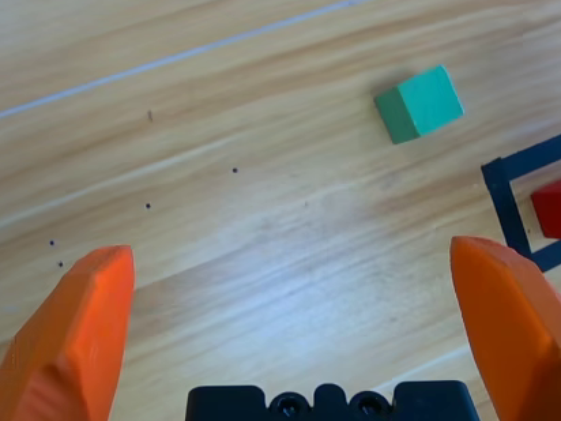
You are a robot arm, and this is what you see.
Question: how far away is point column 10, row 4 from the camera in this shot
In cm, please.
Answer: 35.5 cm

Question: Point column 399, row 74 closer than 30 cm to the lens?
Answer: no

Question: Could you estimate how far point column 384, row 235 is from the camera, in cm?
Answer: 41.6 cm

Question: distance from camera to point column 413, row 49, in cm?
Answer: 42.4 cm

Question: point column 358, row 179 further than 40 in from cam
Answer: no

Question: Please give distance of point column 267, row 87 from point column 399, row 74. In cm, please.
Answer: 10.6 cm

